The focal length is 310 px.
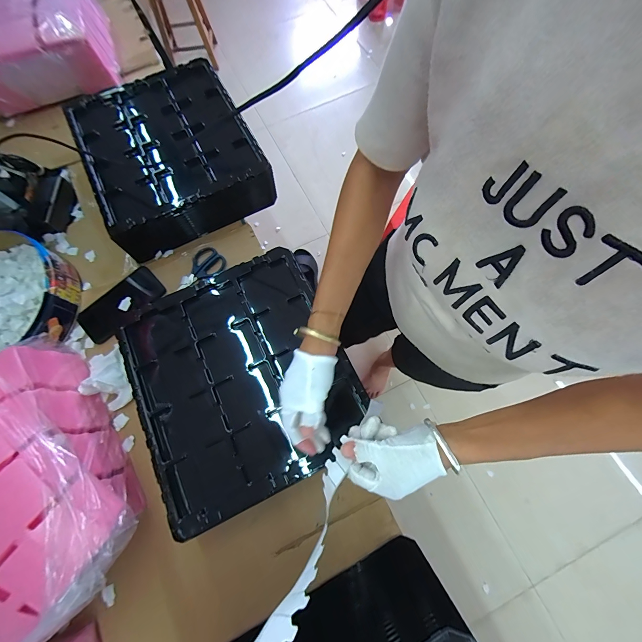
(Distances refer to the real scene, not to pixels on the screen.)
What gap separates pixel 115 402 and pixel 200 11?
215.8 cm

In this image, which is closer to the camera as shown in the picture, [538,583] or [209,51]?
[538,583]

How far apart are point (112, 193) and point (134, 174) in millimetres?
59

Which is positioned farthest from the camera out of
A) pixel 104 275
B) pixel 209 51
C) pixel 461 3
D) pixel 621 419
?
pixel 209 51

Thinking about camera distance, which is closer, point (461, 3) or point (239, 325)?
point (461, 3)

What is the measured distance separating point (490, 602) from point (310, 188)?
1812 mm

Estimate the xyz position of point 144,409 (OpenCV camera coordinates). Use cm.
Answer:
(-27.8, 14.0, 48.8)

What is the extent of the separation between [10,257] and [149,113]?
1.384ft

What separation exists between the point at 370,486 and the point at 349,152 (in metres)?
1.67

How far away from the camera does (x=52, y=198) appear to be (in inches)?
26.60

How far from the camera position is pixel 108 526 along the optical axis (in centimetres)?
39.1

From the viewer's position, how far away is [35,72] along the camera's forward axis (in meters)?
0.71

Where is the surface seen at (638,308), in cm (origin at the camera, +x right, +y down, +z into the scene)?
(18.5, -0.8, 18.1)

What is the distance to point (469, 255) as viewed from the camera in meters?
0.25

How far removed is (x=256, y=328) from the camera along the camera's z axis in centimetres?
53.2

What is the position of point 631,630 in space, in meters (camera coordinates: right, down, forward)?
(0.996, 0.994, 0.995)

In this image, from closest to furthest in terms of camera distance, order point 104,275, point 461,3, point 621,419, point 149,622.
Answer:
point 461,3 < point 621,419 < point 149,622 < point 104,275

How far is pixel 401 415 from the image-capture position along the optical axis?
4.000 feet

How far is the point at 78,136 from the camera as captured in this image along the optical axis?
0.63 metres

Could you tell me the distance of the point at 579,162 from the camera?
0.17 m

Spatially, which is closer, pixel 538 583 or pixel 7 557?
pixel 7 557

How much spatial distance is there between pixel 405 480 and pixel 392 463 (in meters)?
0.02

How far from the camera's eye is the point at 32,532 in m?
0.36
